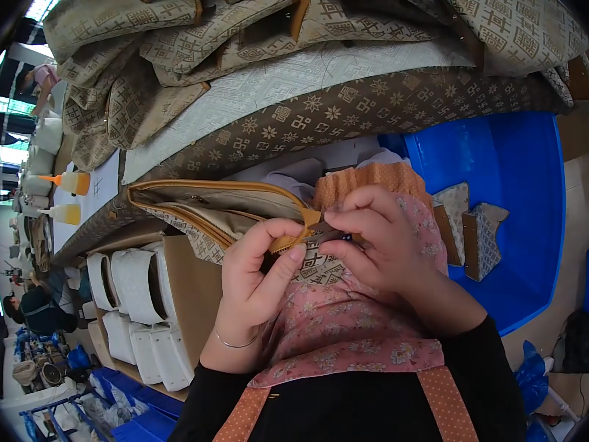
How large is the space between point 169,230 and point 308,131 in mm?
486

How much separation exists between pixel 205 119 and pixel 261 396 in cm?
39.0

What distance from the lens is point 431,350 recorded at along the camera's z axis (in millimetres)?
184

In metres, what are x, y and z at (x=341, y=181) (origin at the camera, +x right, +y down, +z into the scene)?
(0.095, -0.080, 0.448)

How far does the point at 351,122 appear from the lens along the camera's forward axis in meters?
0.298

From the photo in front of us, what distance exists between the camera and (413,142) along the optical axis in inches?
15.74

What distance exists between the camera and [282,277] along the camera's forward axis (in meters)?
0.186

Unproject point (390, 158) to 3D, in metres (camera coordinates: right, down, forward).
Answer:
(0.182, -0.121, 0.394)

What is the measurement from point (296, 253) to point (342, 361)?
0.440 ft

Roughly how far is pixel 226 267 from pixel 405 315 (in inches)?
11.29

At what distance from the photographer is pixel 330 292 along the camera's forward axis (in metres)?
0.378

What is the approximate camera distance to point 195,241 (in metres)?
0.423

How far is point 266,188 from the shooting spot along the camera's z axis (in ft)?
0.733

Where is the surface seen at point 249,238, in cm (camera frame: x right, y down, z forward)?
(-3.7, 1.4, 18.5)

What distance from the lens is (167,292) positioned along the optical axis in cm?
60.5

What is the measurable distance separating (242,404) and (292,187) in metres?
0.374

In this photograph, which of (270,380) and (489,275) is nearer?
(270,380)

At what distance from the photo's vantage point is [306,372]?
0.667 ft

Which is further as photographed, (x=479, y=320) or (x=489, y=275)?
(x=489, y=275)

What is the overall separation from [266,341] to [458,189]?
2.773ft
